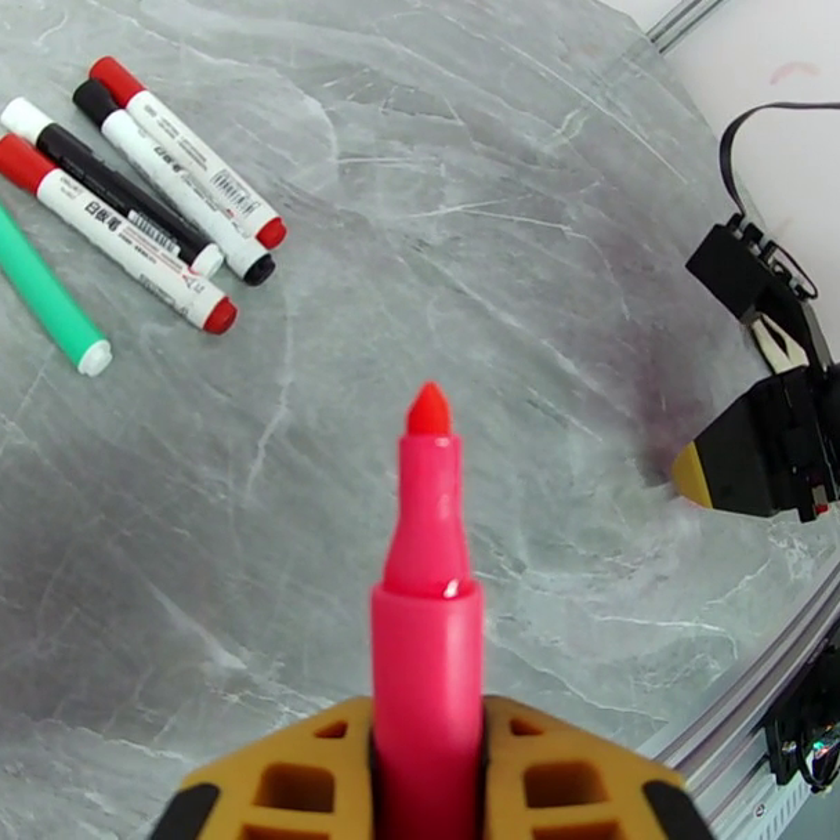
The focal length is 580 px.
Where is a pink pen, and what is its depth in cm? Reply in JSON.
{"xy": [426, 601], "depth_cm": 6.8}
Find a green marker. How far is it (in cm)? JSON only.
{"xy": [65, 322], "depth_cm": 17.0}
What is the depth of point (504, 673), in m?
0.230
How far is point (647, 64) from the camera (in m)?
0.551
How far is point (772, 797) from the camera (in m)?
0.295
